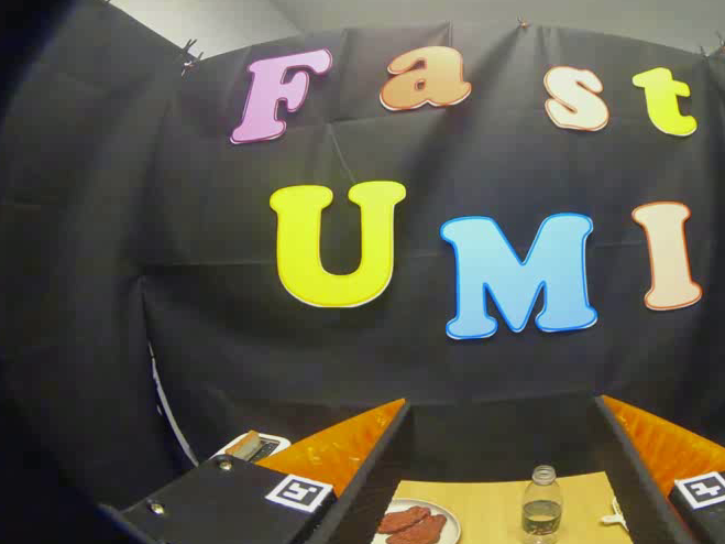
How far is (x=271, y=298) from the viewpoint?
0.837 metres

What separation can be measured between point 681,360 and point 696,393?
0.433 ft

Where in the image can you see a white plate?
(450, 534)

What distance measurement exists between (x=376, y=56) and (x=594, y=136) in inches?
25.07

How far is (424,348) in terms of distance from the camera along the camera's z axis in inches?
29.49

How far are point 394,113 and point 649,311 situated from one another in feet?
2.700

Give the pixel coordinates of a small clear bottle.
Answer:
(541, 507)

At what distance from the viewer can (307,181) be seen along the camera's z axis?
2.759 feet

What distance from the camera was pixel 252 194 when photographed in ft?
2.856

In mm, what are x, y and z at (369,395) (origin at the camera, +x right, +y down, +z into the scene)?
(-4, 313, 774)

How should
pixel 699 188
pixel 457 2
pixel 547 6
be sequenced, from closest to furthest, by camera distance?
pixel 699 188 → pixel 547 6 → pixel 457 2

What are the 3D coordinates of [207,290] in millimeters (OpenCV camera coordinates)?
(-416, 53, 883)

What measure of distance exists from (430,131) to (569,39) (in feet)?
1.805

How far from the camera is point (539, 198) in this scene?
704mm

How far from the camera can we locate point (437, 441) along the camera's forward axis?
0.731 meters

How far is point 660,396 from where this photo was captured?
59.3 cm

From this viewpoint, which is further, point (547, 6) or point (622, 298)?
point (547, 6)

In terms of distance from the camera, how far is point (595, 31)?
0.678 metres

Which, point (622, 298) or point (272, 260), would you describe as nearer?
point (622, 298)
